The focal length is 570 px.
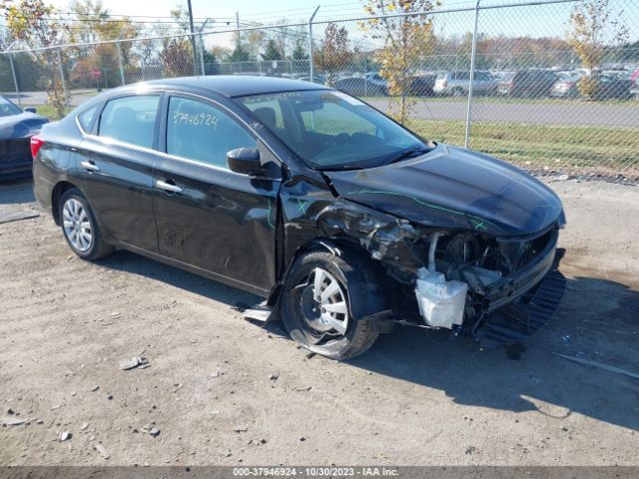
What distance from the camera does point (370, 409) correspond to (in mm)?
3297

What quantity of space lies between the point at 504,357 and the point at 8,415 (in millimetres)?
3085

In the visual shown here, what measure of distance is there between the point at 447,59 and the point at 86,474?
10042 mm

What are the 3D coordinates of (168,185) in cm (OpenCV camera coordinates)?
(-117, -42, 443)

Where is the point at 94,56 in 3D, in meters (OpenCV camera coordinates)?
(-7.25, -5.90, 18.41)

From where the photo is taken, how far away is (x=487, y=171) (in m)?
4.19

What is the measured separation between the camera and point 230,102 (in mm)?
4238

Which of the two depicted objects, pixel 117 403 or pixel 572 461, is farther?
pixel 117 403

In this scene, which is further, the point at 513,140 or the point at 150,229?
the point at 513,140

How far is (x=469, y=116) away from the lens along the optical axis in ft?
28.8

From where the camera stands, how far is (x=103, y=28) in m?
36.1

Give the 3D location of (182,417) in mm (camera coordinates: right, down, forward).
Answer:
(-783, 1017, 3260)

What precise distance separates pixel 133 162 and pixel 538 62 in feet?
28.1

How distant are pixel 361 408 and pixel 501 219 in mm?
1404

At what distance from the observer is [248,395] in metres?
3.46

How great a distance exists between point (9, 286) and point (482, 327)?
4.19 meters

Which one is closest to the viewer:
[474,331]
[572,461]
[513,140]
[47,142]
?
[572,461]

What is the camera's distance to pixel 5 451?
3.02m

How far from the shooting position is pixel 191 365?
150 inches

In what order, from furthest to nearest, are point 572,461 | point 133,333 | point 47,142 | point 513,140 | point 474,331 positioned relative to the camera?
point 513,140 → point 47,142 → point 133,333 → point 474,331 → point 572,461

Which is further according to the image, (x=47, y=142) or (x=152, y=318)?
(x=47, y=142)

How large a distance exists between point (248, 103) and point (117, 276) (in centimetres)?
222

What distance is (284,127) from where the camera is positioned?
4.17 m
